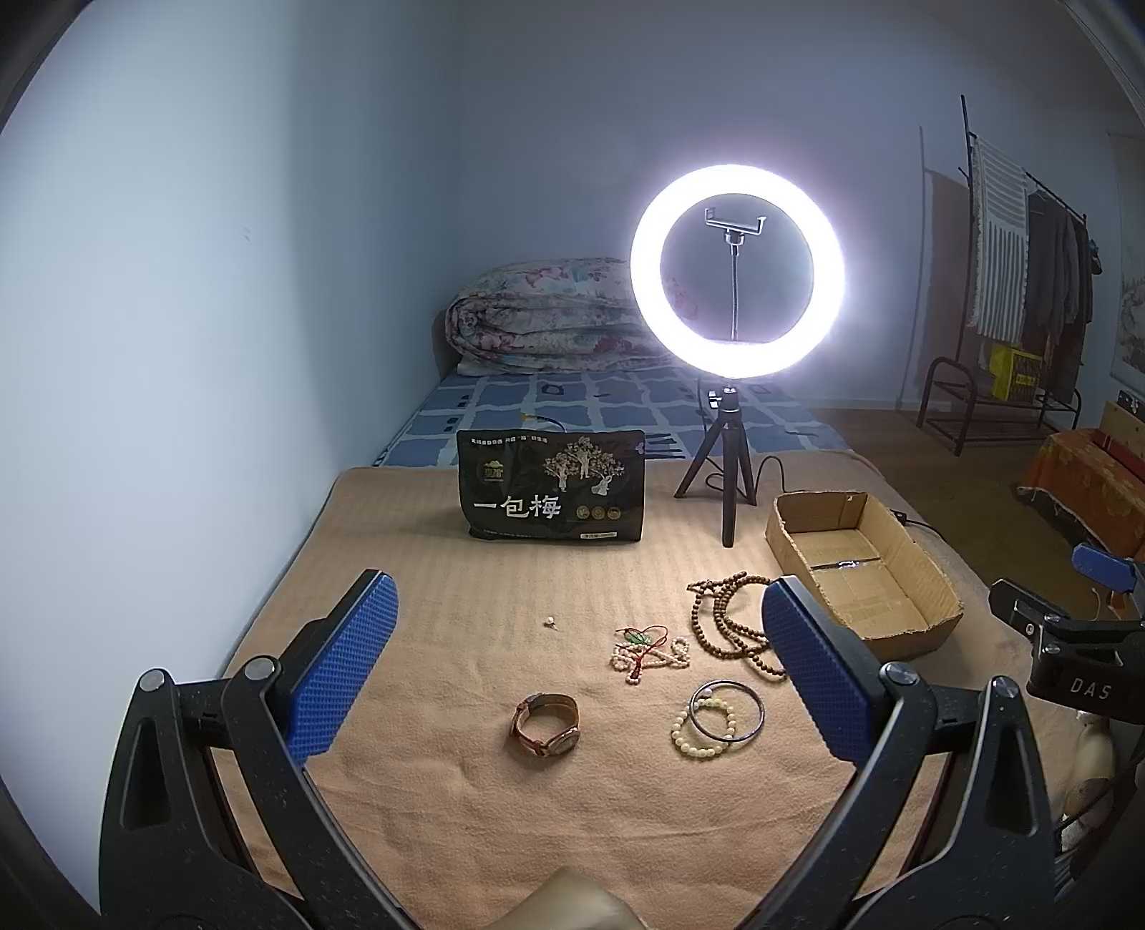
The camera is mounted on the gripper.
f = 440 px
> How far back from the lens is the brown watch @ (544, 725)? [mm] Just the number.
330
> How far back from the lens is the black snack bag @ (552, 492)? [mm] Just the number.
553
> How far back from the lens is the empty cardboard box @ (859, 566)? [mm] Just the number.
473
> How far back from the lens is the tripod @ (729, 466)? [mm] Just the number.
555
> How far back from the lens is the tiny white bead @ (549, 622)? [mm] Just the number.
441
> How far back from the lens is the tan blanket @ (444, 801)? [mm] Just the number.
255
